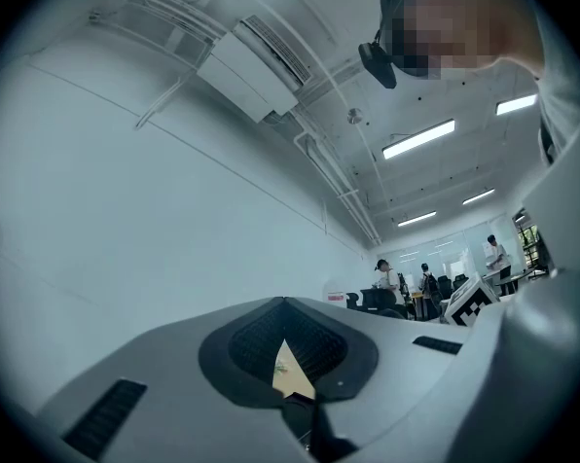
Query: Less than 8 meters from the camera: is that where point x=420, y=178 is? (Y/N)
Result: Y
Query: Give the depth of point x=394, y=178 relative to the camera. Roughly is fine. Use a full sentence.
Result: Seen from the camera, point x=394, y=178 lies at a depth of 3.4 meters.
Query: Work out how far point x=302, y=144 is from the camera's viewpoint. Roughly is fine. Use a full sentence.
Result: By my estimate, point x=302, y=144 is 1.7 meters from the camera.
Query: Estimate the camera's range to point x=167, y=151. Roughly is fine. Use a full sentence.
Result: In camera coordinates, point x=167, y=151 has a depth of 0.8 meters.
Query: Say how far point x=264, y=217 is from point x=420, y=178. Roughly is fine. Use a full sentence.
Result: The distance from point x=264, y=217 to point x=420, y=178 is 4.7 meters.
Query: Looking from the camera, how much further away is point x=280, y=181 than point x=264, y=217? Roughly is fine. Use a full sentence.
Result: From the camera, point x=280, y=181 is more distant than point x=264, y=217 by 0.4 meters.
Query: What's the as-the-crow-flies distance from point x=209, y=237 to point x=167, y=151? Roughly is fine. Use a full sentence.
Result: A string stretched from point x=209, y=237 to point x=167, y=151 would measure 0.7 meters.
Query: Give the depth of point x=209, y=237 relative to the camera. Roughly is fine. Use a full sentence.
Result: In this image, the depth of point x=209, y=237 is roughly 0.9 meters.
